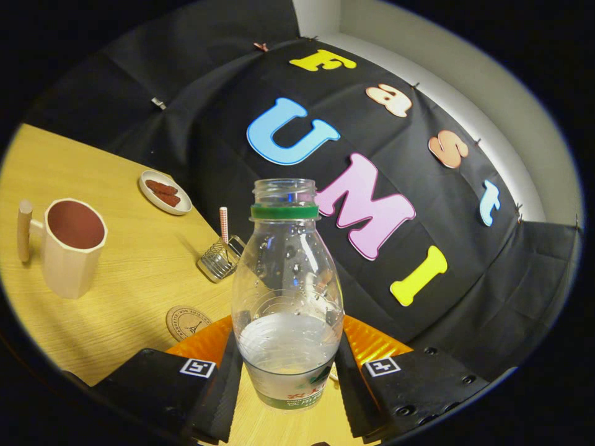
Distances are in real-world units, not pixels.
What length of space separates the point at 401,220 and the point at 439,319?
594 millimetres

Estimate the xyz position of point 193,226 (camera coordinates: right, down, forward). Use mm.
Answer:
(-315, 9, 557)

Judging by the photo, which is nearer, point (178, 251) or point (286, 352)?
point (286, 352)

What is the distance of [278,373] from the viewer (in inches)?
3.10

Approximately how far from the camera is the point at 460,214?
0.695 m

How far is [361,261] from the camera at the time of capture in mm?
695

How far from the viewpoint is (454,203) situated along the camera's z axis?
0.698 meters

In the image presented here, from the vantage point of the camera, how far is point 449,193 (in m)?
0.700

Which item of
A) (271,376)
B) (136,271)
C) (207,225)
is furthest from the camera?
(207,225)

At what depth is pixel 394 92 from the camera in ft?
2.380

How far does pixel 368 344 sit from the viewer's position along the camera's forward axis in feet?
0.281

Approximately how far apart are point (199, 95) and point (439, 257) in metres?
1.426

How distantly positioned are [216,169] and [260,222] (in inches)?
29.43

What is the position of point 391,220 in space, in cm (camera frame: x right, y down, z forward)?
(34.7, -1.5, 69.7)

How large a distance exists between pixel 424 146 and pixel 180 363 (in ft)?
3.311

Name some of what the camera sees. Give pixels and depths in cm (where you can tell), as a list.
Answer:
- cup (69, 248)
- bottle (286, 297): 8.5 cm
- tabletop (137, 272): 25.8 cm

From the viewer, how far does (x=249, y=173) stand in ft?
2.370

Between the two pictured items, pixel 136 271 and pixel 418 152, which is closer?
pixel 136 271
